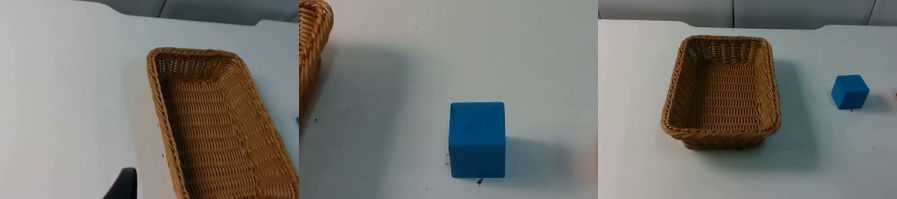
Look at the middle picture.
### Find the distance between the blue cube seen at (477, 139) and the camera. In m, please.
0.47 meters

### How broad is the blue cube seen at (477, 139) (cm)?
5 centimeters

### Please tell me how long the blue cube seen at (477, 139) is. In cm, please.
7 centimeters

